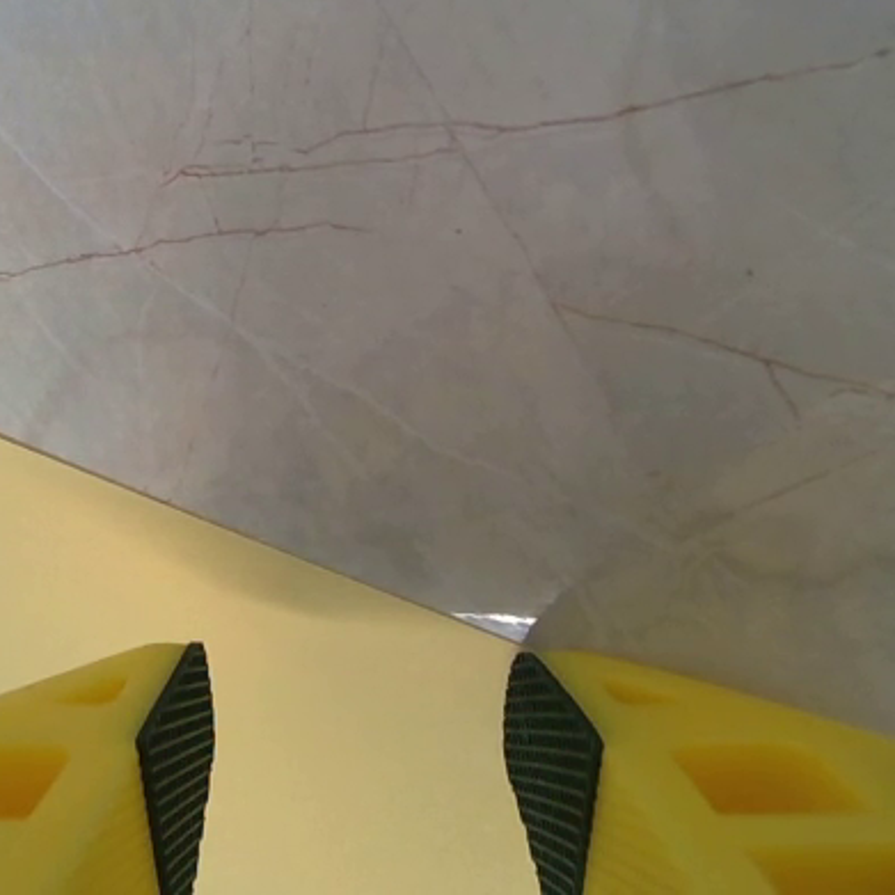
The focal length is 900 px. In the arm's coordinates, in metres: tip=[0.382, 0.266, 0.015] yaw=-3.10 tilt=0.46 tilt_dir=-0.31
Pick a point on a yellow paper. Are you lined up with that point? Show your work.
Yellow paper: at (360, 774)
Spot straight below the gripper: (389, 657)
Error right in the picture: about -0.004 m
Error up in the picture: about -0.018 m
Picture right, in the arm's axes = (cos(yaw), sin(yaw)) = (cos(-3.10), sin(-3.10)) = (-0.999, -0.042)
Picture up, in the arm's axes = (-sin(yaw), cos(yaw)) = (0.042, -0.999)
Move = error right * picture right + error up * picture up = -0.004 * (-0.999, -0.042) + (-0.018) * (0.042, -0.999) = (0.003, 0.018) m
Goal = tip + move = (0.382, 0.266) + (0.003, 0.018) = (0.385, 0.284) m
Distance to move = sqrt(0.003^2 + 0.018^2) = 0.018 m
Lined up (within 0.02 m)? 0.018 < 0.02, so yes
